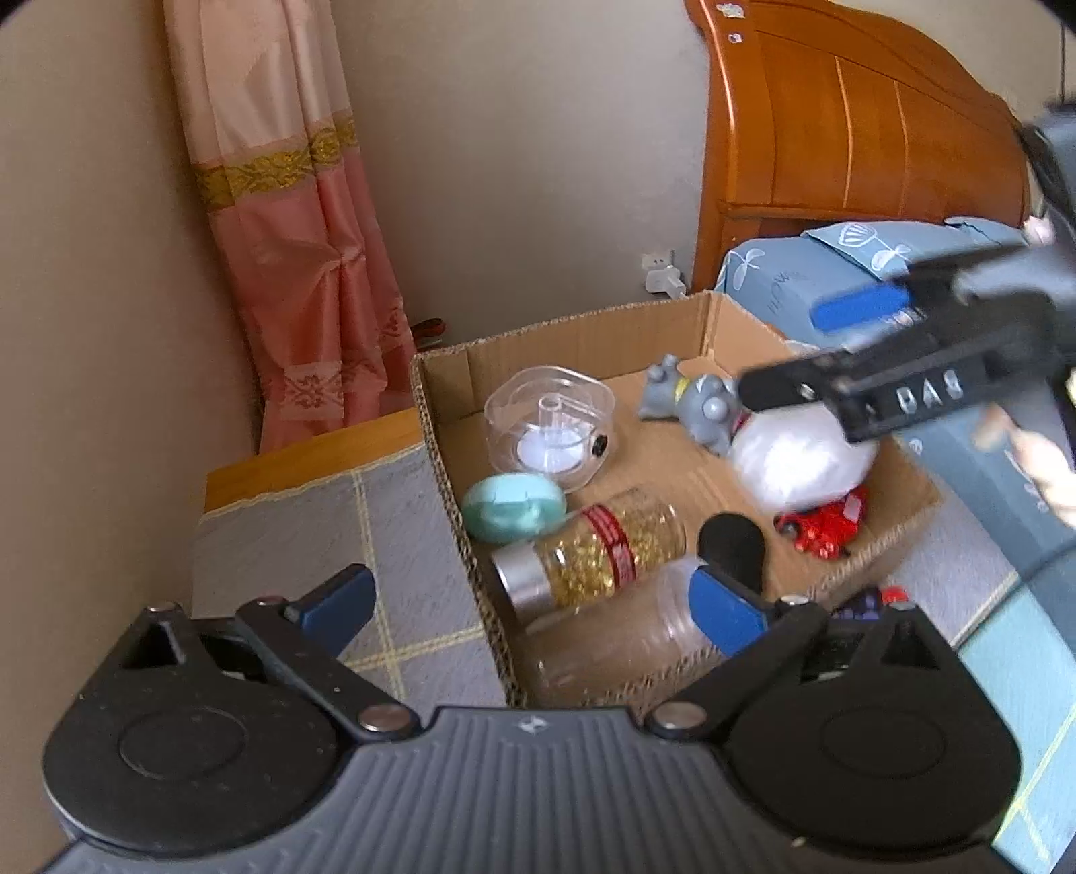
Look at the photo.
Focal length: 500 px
[request] Who's closer to the camera, the wooden headboard at (841,122) or the grey checked cloth at (303,538)?
[reply] the grey checked cloth
[request] Who's closer to the camera, the open cardboard box at (572,330) or the black cap at (733,547)?
[reply] the black cap
[request] Who's closer to the camera, the teal oval case at (515,508) or the pink curtain at (290,236)?
[reply] the teal oval case
[request] How much is the width of the gold-capsule bottle at (592,552)? Say it as you would aloud.
[reply] four centimetres
